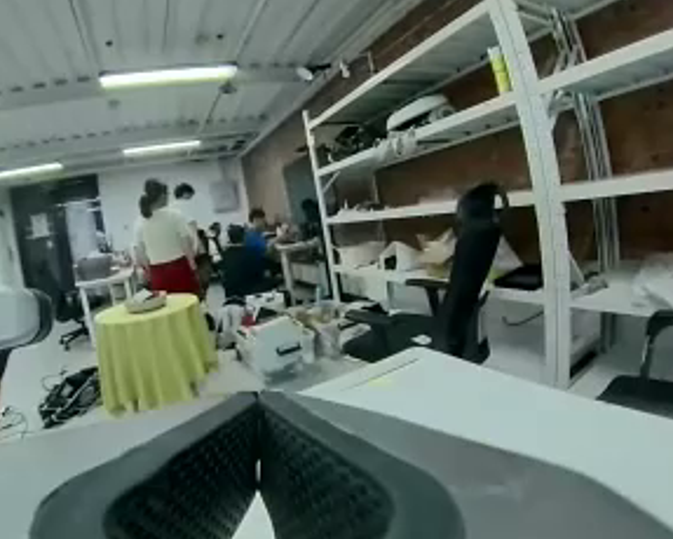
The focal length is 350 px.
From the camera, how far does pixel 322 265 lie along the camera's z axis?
4.33m

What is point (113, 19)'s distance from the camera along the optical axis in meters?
2.02

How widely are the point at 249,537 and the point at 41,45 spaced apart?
11.756ft

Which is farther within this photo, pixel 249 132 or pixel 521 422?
pixel 249 132

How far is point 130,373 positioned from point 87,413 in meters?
0.90

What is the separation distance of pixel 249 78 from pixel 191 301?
9.732 ft

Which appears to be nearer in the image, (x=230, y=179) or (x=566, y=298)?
(x=566, y=298)

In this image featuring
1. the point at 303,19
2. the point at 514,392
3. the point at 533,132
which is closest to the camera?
the point at 514,392

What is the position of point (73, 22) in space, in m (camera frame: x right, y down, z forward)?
(-1.990, -1.917, 1.849)

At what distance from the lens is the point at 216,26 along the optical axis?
102.37 inches

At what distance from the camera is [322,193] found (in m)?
3.16

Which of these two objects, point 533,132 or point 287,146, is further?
point 287,146

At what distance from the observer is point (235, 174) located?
203.01 inches

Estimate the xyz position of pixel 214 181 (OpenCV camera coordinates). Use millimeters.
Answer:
(-1824, -1321, 4998)

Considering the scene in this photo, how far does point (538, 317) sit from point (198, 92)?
430.5 cm

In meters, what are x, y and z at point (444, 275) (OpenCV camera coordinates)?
(0.621, 0.040, 2.065)

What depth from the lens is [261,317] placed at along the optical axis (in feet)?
9.21

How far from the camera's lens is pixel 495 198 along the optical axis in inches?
54.30

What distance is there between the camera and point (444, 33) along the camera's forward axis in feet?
5.07

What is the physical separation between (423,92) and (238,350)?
102.00 inches

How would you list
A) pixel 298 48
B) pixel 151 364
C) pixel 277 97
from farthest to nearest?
1. pixel 277 97
2. pixel 298 48
3. pixel 151 364

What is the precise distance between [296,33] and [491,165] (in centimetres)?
236.7

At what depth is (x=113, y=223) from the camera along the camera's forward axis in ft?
14.71
